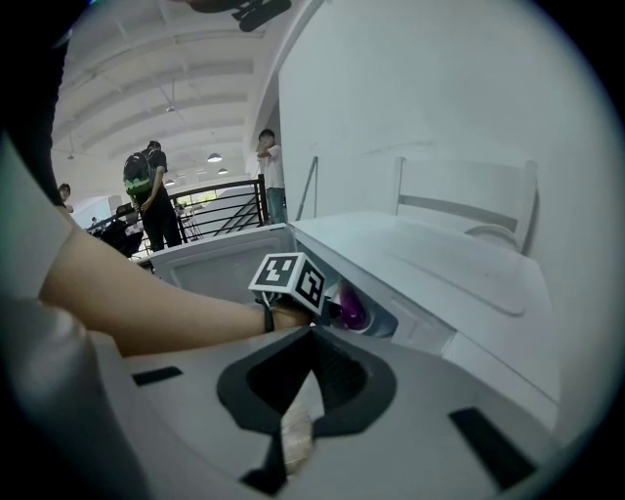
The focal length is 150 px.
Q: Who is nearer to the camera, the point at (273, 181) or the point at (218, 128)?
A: The point at (273, 181).
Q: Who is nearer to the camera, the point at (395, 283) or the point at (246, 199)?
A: The point at (395, 283).
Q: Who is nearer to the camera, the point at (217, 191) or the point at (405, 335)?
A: The point at (405, 335).
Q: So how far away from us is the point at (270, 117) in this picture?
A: 1.91 m.
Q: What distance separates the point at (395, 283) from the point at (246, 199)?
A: 2.71 m.
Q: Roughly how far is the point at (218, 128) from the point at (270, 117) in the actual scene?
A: 3.10 m.
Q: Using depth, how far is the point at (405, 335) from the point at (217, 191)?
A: 2.85 m.
